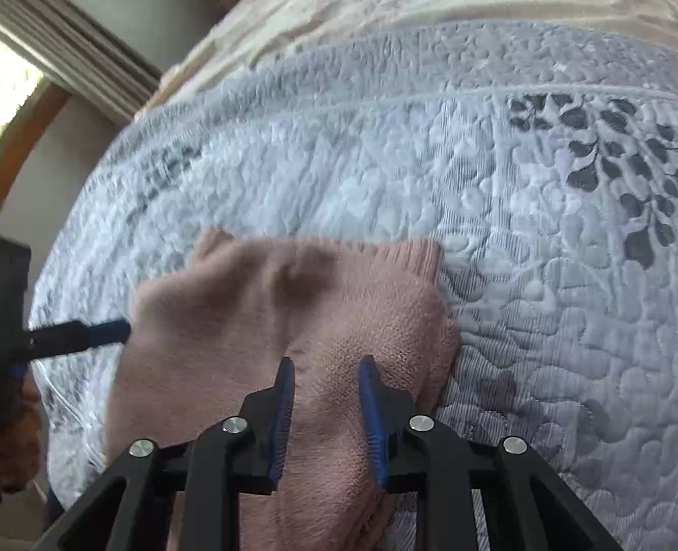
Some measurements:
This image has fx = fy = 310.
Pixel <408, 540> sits 5 in from the camera.
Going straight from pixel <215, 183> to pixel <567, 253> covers 15 in.
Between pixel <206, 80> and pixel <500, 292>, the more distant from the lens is pixel <206, 80>.
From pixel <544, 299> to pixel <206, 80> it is 28 in.
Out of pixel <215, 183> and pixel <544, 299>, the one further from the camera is pixel <215, 183>.
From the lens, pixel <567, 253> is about 6 in away.
